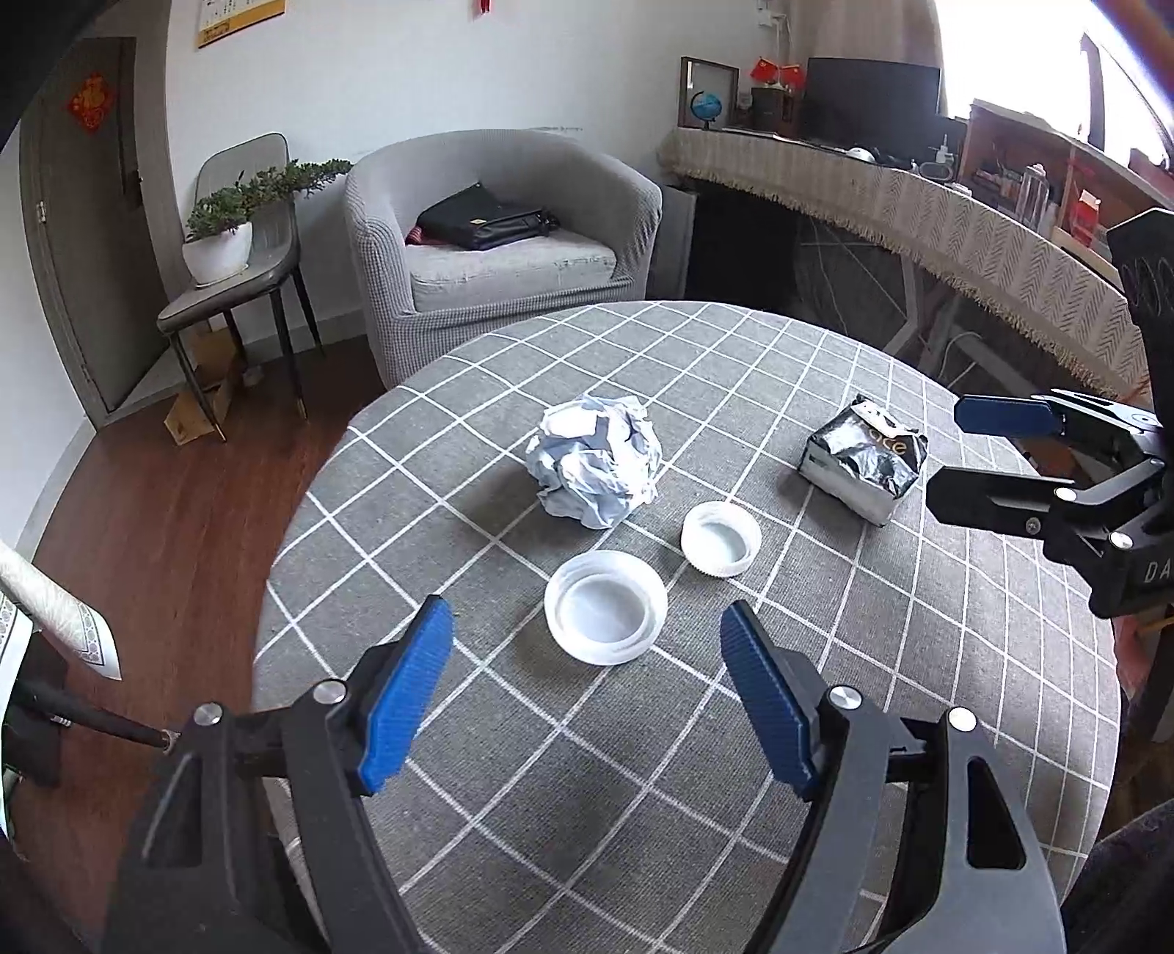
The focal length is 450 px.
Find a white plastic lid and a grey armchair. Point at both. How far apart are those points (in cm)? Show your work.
White plastic lid: pixel (605, 597), depth ~ 15.4 cm
Grey armchair: pixel (430, 299), depth ~ 83.7 cm
Offset across the image ~ 53.3 cm
Depth offset = 83.7 - 15.4 = 68.3 cm
Distance = sqrt(offset across the image**2 + depth offset**2) = sqrt(53.3**2 + 68.3**2) = 86.6 cm
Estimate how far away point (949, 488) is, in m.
0.10
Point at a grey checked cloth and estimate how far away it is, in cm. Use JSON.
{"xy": [569, 806], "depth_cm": 10.5}
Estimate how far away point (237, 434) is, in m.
1.04
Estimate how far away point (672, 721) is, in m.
0.12
